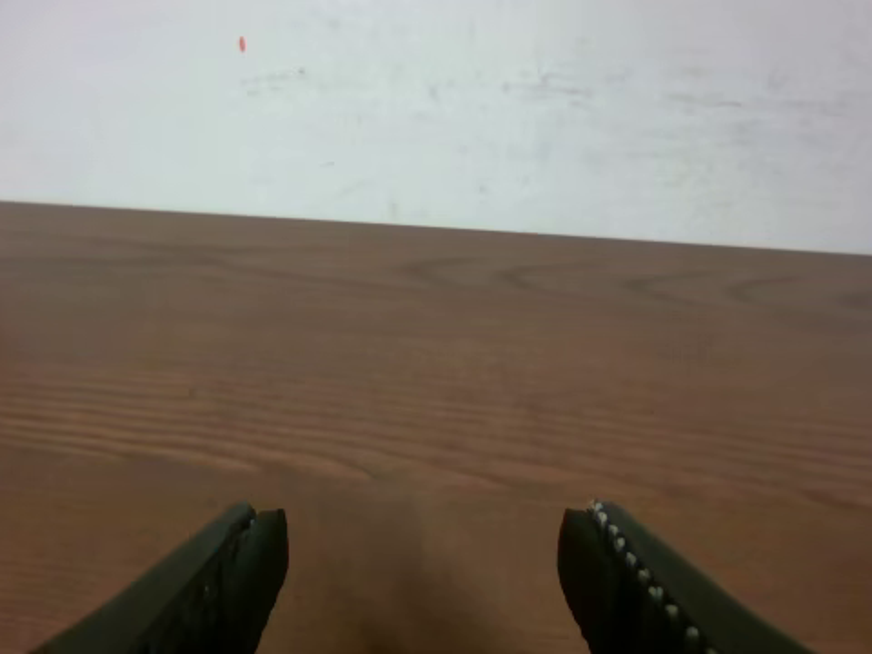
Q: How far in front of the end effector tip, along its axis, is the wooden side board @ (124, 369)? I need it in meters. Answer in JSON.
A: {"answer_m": 0.274}
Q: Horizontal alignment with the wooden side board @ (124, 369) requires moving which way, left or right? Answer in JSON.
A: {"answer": "left"}
